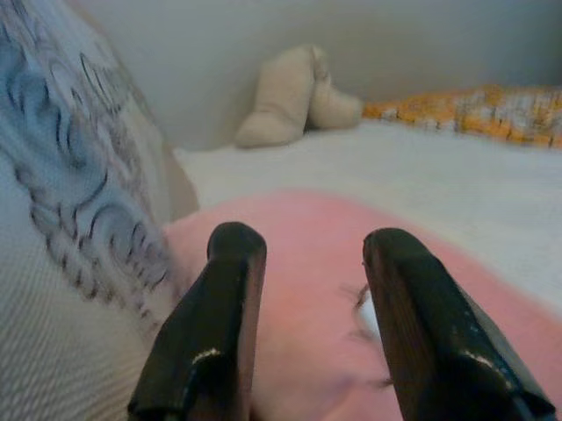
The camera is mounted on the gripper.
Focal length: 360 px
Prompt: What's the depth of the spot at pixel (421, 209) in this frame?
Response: approximately 680 mm

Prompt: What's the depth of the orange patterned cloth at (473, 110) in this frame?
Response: approximately 1354 mm

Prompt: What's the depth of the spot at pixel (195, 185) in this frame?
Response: approximately 913 mm

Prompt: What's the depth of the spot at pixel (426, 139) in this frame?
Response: approximately 1111 mm

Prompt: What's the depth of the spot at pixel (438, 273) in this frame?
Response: approximately 74 mm

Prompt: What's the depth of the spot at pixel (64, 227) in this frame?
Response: approximately 116 mm

